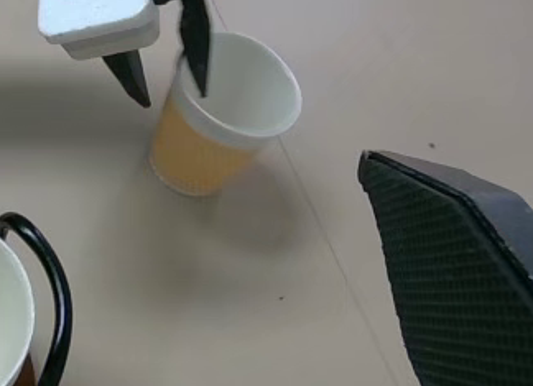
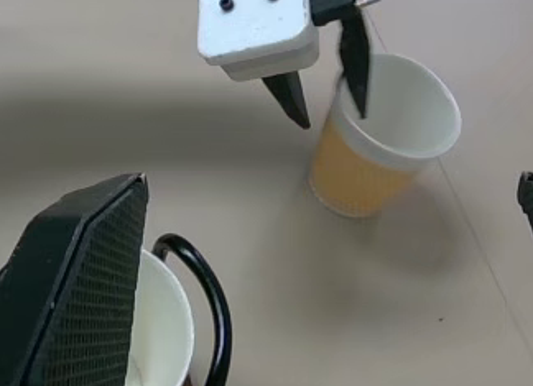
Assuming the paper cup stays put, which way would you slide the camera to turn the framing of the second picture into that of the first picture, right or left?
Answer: right
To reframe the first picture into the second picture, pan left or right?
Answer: left
